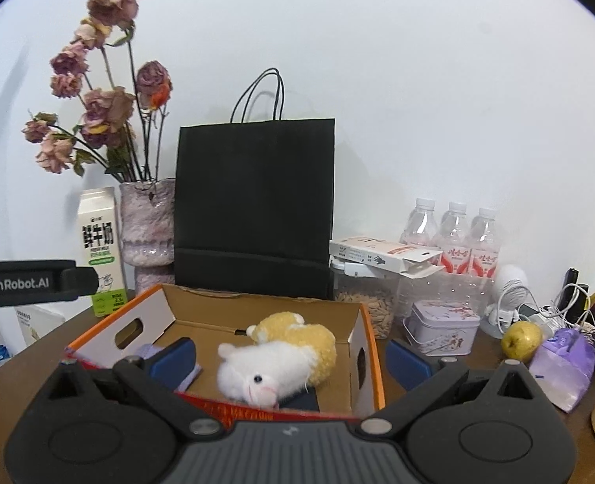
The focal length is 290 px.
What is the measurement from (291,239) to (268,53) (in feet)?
1.20

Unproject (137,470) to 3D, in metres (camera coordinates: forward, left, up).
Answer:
(0.034, 0.029, -0.040)

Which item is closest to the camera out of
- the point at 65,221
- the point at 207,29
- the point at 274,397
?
the point at 274,397

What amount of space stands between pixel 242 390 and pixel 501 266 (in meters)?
0.52

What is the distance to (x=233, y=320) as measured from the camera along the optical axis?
17.42 inches

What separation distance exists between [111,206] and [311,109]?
1.287ft

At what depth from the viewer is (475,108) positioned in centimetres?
43.2

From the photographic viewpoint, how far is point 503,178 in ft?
1.47

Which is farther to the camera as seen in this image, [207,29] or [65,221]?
[65,221]

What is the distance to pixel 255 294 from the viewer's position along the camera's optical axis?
43.0 cm

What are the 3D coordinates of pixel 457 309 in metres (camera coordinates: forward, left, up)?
(0.411, -0.259, -0.102)

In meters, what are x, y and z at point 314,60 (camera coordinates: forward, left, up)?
(0.465, -0.032, 0.338)

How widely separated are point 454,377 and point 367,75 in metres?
0.52

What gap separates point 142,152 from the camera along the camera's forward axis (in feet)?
1.62

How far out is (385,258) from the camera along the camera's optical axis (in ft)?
1.25

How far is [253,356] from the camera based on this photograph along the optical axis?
0.756 ft

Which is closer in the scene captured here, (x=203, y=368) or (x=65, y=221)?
(x=203, y=368)

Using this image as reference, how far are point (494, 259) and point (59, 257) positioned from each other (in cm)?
108.3

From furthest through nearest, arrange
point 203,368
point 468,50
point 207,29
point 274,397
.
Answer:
point 207,29
point 468,50
point 203,368
point 274,397

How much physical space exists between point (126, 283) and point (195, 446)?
21.08 inches

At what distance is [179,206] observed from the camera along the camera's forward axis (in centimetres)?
44.6

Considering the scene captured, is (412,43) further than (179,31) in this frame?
No

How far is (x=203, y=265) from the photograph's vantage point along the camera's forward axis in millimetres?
453
